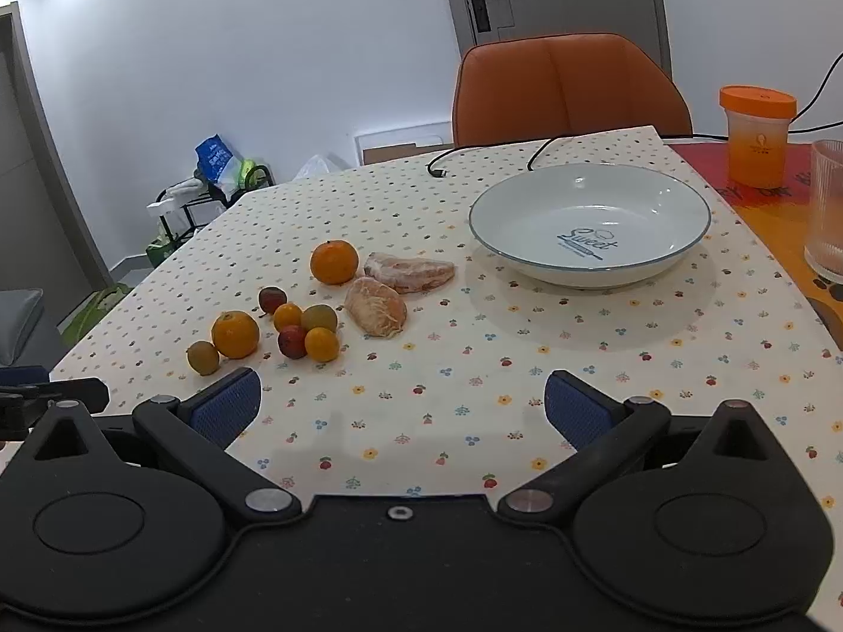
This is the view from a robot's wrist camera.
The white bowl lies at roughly 0.38 m from the camera.
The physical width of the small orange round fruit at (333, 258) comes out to 0.04 m.
